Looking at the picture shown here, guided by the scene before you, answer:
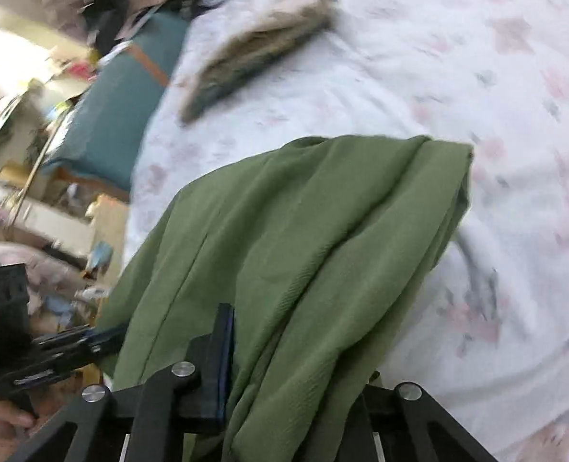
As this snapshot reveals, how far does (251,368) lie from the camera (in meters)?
0.09

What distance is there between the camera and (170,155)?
1.717ft

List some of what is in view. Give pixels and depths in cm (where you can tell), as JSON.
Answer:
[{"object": "sheet", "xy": [551, 159]}, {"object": "teal seat", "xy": [124, 102], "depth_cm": 60.1}, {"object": "pants", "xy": [311, 255]}]

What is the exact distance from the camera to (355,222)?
10.1cm

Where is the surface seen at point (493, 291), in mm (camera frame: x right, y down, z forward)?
(135, 37, 151)

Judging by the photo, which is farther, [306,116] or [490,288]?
[306,116]

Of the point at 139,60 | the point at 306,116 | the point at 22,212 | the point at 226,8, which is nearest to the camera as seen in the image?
the point at 306,116

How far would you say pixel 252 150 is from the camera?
0.38 m

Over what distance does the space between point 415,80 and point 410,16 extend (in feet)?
0.40

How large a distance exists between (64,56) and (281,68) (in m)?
3.00

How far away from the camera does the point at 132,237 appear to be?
513 mm

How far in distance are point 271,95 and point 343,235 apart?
1.187 ft

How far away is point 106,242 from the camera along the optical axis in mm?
2054

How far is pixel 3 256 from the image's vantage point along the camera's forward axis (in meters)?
0.90

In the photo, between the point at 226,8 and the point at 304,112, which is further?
the point at 226,8

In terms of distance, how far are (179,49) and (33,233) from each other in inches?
77.90

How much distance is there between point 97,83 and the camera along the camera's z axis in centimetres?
56.6

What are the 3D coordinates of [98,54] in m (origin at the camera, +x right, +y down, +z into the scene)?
(-0.672, -0.680, 0.799)
